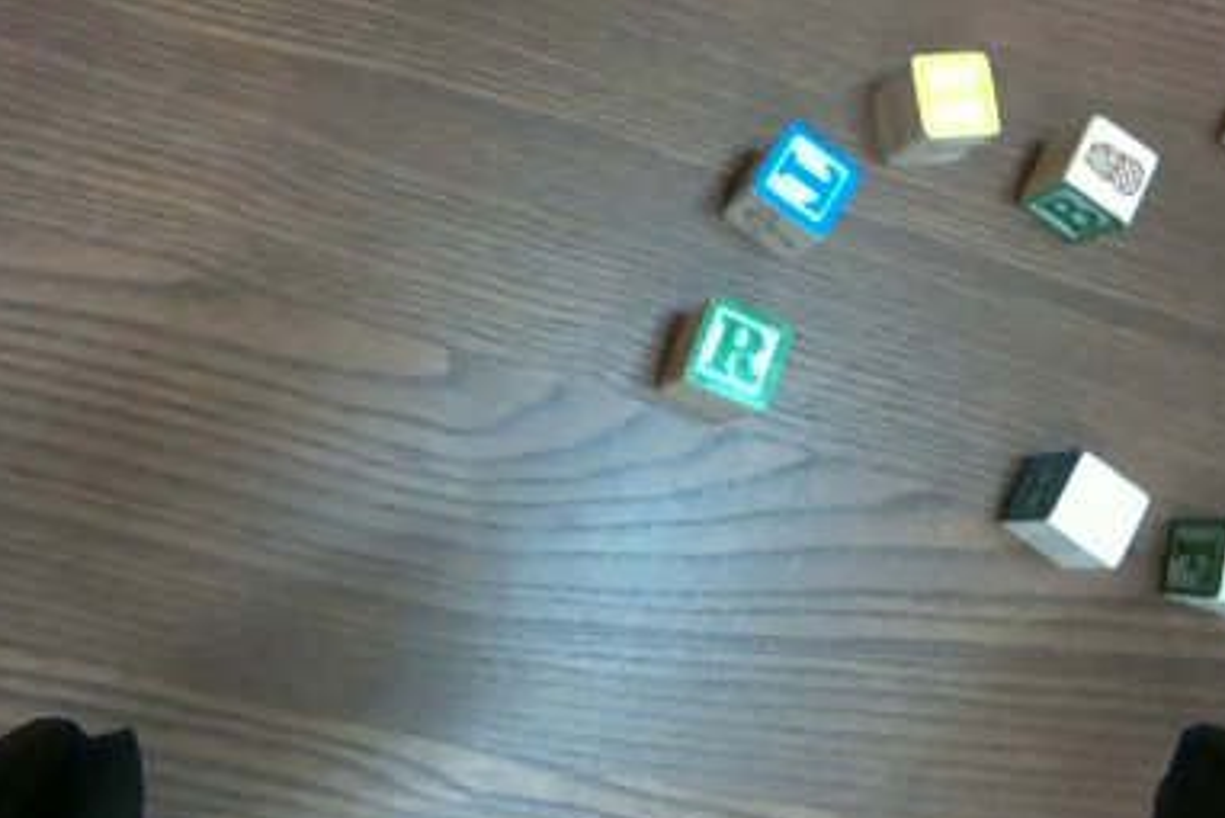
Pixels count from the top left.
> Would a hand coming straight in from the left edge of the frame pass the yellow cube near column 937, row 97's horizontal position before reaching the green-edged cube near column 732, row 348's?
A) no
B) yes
A
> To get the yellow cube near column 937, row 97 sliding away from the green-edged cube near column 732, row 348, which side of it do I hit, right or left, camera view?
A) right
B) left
B
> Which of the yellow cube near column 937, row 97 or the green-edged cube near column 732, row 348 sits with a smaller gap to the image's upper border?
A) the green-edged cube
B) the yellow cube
B
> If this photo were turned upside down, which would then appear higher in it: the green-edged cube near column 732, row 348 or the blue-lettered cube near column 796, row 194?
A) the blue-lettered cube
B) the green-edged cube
B
